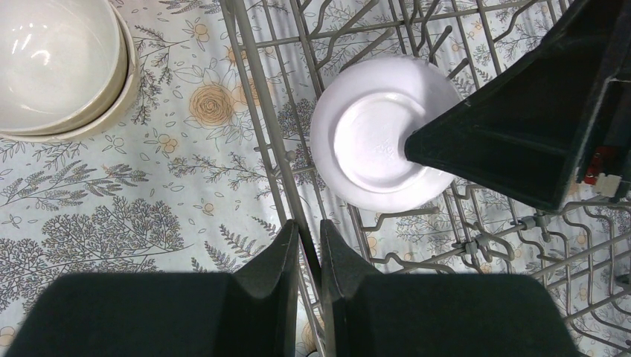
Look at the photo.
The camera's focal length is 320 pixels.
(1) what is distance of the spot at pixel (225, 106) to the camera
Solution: The camera is 12 in from the spot at pixel (225, 106).
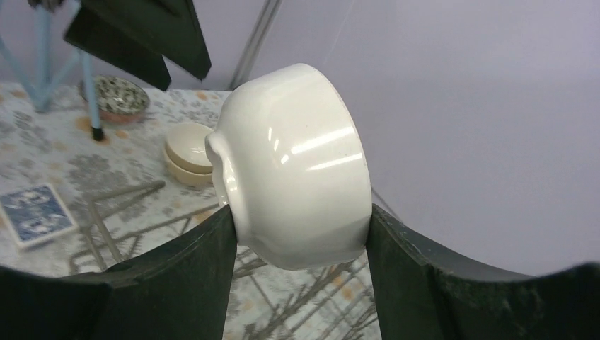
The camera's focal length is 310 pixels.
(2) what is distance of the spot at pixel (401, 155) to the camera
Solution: The camera is 27 in from the spot at pixel (401, 155).
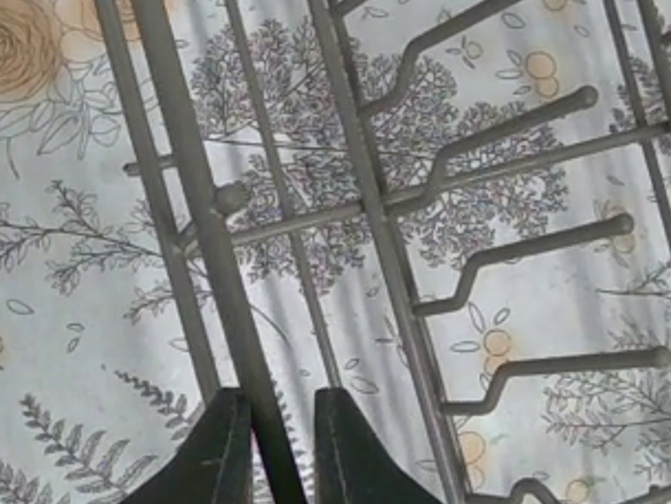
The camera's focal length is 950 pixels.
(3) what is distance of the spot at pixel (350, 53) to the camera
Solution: The camera is 12 in from the spot at pixel (350, 53).
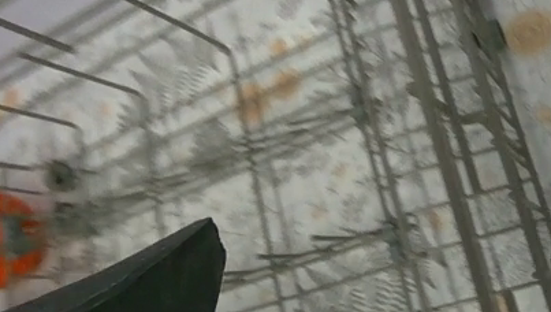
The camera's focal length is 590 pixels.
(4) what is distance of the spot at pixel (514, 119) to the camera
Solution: The camera is 17 in from the spot at pixel (514, 119).
